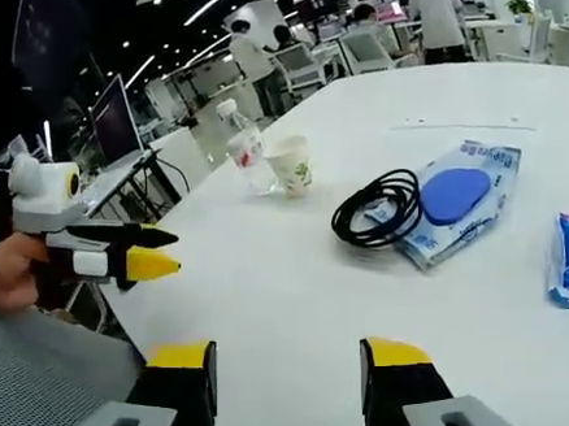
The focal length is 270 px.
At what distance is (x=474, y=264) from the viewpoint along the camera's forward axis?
8.17 inches

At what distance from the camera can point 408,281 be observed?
230 millimetres

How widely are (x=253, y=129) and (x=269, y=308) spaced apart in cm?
28.9

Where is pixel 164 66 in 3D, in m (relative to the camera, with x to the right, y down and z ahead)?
(-2.458, -3.033, 4.705)

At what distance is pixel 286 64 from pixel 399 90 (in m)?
2.462

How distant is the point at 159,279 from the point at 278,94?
3.422 m

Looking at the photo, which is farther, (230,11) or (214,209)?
(230,11)

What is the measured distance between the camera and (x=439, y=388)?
0.203 ft

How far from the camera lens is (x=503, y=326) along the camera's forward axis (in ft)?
0.493

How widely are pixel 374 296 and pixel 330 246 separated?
9.2 centimetres

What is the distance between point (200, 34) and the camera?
466.4 cm

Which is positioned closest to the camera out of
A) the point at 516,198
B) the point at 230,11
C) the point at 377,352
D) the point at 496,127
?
the point at 377,352

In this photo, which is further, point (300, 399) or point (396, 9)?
point (396, 9)

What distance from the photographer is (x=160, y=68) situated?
15.386ft

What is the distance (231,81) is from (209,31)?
136.8 centimetres

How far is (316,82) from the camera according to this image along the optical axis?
2.745 meters

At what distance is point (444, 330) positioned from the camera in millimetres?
177

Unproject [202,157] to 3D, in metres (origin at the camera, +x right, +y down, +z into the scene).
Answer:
(-0.667, -0.452, 2.136)

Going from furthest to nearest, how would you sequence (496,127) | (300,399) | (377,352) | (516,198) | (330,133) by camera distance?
(330,133) → (496,127) → (516,198) → (300,399) → (377,352)

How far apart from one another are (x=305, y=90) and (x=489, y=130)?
288.2 centimetres

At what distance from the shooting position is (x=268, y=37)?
4627 millimetres

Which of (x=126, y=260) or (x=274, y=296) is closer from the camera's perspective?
(x=126, y=260)

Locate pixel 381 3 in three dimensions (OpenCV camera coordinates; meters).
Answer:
(1.038, -2.305, 2.216)
